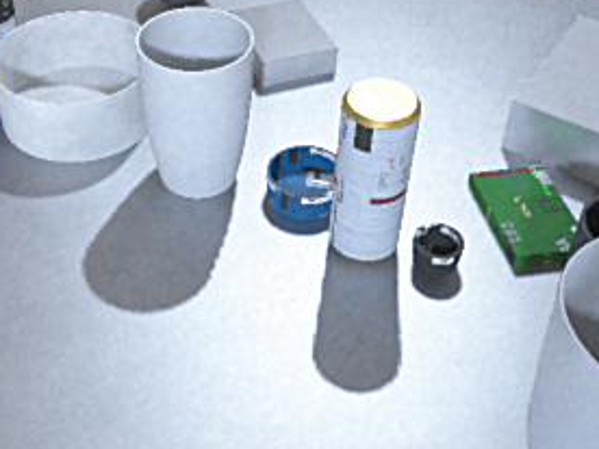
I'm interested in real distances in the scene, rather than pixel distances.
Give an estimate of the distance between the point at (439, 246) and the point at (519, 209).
Approx. 74 mm
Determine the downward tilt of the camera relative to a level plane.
Approx. 45 degrees
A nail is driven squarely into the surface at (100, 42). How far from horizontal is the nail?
Approx. 1 degree
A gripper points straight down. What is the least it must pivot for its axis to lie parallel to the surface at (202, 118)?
Approx. 2 degrees
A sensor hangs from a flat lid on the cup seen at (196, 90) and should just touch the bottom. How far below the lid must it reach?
Approx. 126 mm
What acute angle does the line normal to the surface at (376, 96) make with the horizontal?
Approx. 90 degrees
